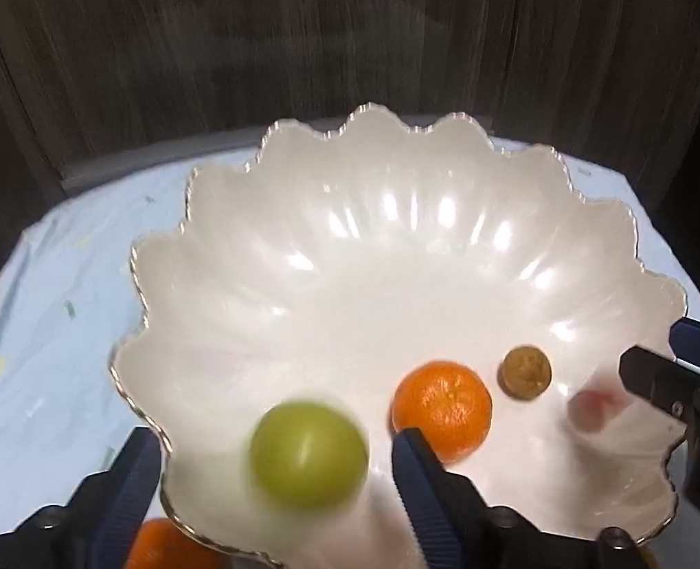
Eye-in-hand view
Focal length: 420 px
Operator: Looking at this photo, is point <221, 444> farther from the camera than point <20, 78>?
Robot: Nope
Operator: Does point <328, 312> lie beyond 49 cm of the camera?
Robot: Nope
Operator: Farther one, point <622, 469> or point <99, 24>? Tell me briefly.
Robot: The more distant is point <99, 24>.
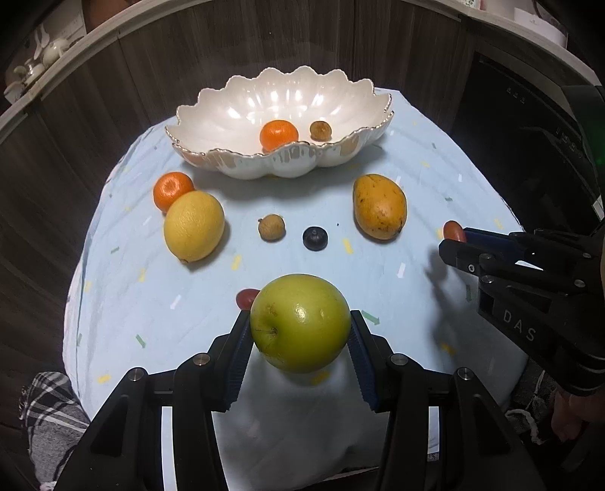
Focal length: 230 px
Operator: Looking at this photo, is point <171, 115> farther from the camera than point <450, 118>?
Robot: Nope
Operator: Does point <352, 91> lie beyond 50 cm of the camera?
Robot: Nope
Operator: Farther one, point <306, 122> or point <474, 176>? Tell me briefly.
Robot: The more distant is point <306, 122>.
